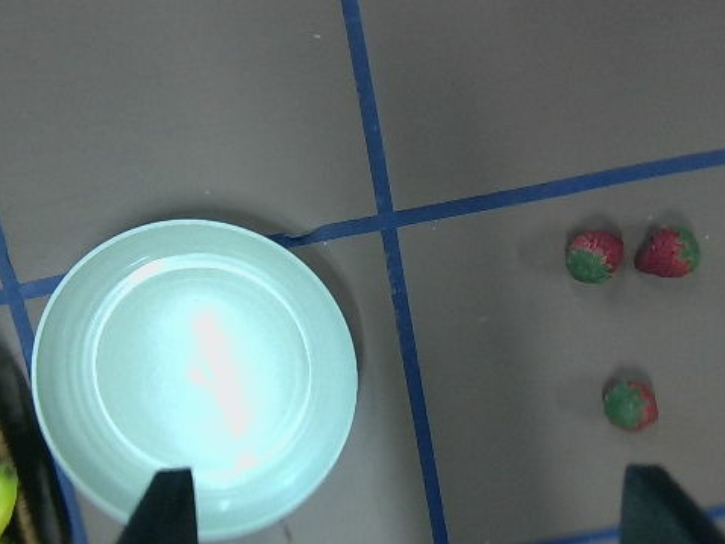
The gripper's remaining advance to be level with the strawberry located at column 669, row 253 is 0.276 m.
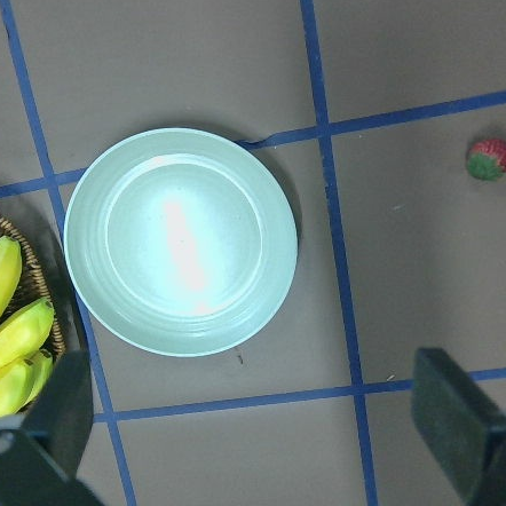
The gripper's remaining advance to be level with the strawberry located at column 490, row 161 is 0.256 m.
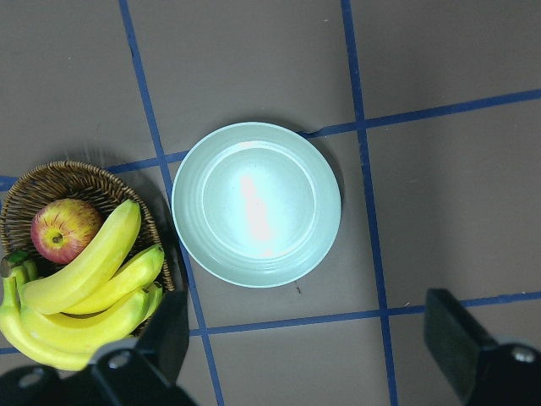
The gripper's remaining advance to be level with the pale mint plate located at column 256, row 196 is 0.311 m.
